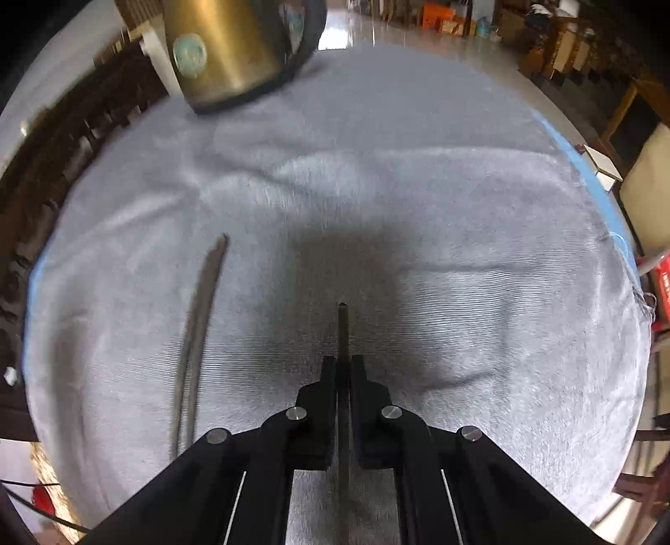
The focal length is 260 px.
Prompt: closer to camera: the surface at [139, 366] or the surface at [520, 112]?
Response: surface at [139, 366]

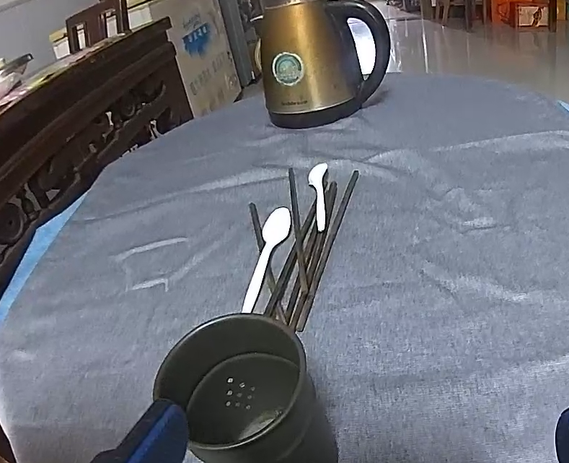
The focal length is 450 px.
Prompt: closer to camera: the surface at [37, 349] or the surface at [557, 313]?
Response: surface at [557, 313]

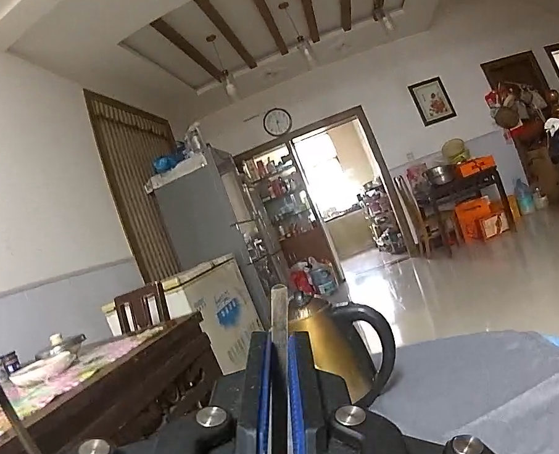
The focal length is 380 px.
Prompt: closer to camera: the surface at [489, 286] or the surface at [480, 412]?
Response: surface at [480, 412]

